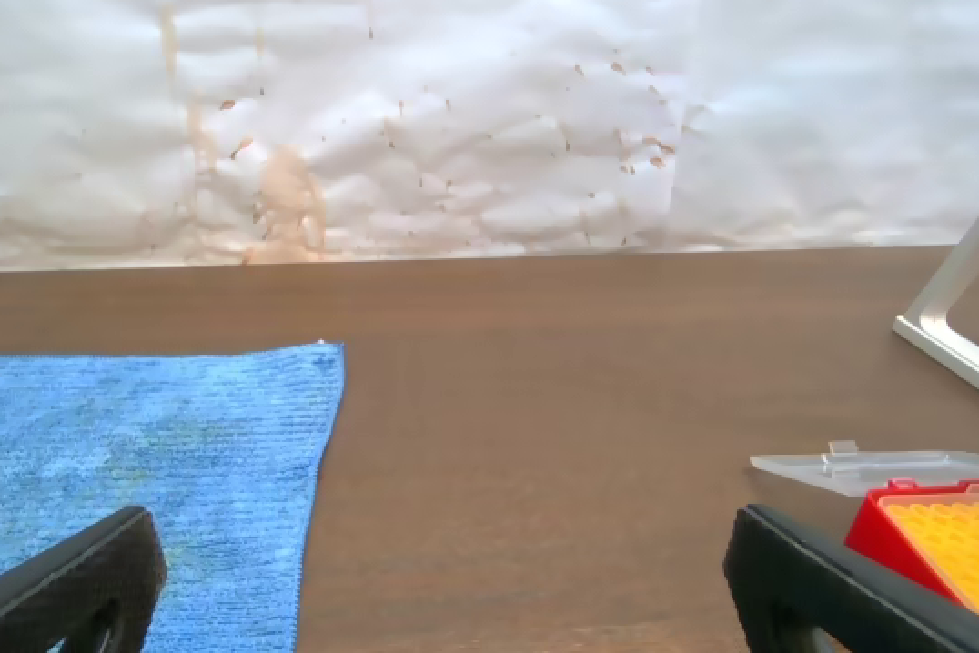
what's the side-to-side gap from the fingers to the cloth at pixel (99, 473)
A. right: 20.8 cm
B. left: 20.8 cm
B
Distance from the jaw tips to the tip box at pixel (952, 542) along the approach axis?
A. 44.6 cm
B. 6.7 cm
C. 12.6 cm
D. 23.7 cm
C
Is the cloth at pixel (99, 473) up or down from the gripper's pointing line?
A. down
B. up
A
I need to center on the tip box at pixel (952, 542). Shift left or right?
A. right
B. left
A
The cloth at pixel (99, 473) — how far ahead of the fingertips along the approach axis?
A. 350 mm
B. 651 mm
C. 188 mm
C
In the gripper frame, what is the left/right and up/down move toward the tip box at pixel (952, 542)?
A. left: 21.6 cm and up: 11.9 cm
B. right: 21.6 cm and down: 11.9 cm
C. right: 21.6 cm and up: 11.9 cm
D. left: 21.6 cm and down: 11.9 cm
B
